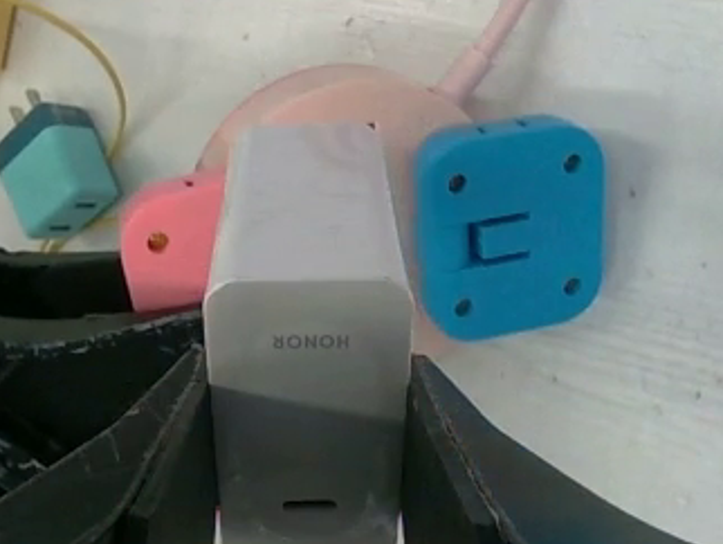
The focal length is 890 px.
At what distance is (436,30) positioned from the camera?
0.305 m

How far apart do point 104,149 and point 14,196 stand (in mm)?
42

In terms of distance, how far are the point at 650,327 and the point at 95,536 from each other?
248mm

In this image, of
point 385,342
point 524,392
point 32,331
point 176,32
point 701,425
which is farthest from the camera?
point 176,32

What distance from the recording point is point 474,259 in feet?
0.883

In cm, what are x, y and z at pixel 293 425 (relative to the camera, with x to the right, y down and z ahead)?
(-1.0, 2.2, 12.9)

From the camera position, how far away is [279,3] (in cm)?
32.8

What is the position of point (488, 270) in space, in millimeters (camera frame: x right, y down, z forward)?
(38, 0, 269)

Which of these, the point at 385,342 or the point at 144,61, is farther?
the point at 144,61

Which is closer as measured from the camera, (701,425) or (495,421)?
(701,425)

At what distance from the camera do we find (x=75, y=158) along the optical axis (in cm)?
35.5

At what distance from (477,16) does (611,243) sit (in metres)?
0.088

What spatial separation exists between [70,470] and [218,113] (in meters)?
0.270

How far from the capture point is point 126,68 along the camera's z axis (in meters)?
0.364

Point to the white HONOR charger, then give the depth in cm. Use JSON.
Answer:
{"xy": [301, 322], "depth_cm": 12.2}

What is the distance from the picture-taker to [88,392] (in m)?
0.221

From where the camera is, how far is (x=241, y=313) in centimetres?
12.2

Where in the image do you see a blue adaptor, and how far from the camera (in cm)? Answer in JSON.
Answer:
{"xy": [510, 230], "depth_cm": 26.6}

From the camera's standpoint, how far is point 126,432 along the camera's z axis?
10.5 centimetres
